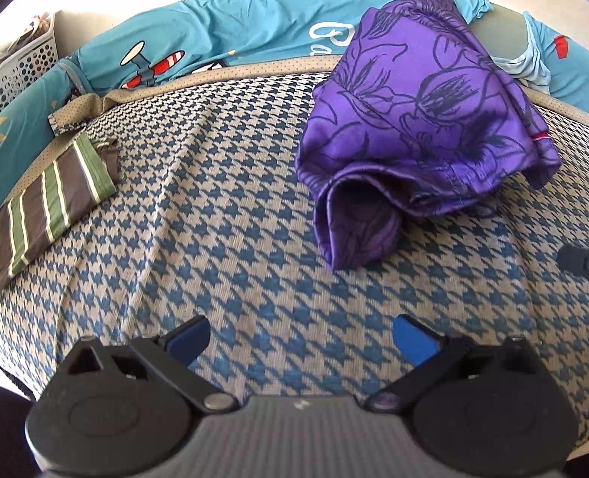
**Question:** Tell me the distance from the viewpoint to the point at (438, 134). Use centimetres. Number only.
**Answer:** 16.5

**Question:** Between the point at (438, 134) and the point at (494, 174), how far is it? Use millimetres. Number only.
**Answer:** 49

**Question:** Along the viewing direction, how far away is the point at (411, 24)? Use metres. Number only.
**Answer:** 0.153

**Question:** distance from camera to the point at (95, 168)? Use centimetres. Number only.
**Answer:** 29.3

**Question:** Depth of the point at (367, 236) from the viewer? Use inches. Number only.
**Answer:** 7.3

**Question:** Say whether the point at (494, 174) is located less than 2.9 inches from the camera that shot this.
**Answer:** No.

